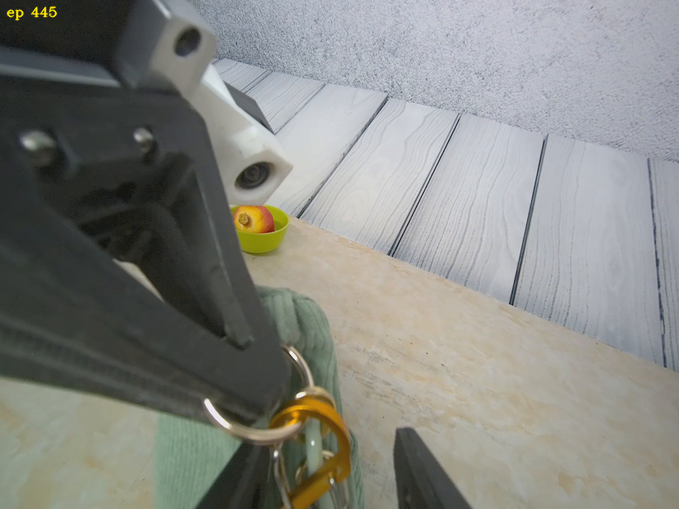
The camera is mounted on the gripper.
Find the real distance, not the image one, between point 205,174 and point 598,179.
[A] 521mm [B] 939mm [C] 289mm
A
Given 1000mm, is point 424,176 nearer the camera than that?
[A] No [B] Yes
B
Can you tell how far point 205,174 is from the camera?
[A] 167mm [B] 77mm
B
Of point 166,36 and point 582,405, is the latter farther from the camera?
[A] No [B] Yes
B
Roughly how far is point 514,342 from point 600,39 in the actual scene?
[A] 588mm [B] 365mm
B
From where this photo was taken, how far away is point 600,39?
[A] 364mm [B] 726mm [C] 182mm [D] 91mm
A
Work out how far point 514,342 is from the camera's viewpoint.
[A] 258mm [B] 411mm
B
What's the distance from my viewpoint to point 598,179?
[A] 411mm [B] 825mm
A
